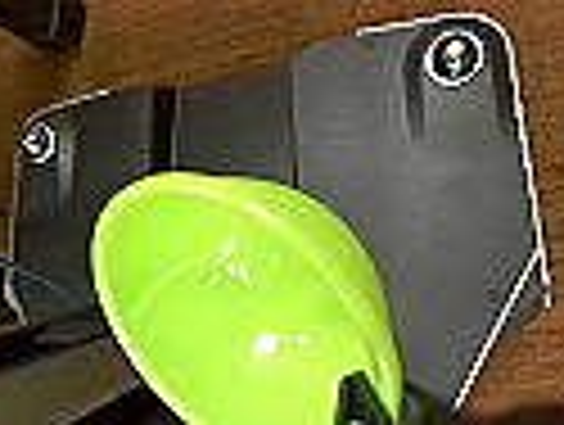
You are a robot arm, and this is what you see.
From the camera's viewpoint, the farther of point (x=33, y=223) and point (x=439, y=237) is point (x=33, y=223).
In camera coordinates, point (x=128, y=92) has a depth of 56.3 cm.
Seen from the camera, point (x=489, y=359) lies at a depth of 39.7 cm.
Point (x=142, y=119) lies at roughly 54.7 cm from the camera.
Checking point (x=403, y=323) against point (x=322, y=395), the one with less depth is point (x=322, y=395).
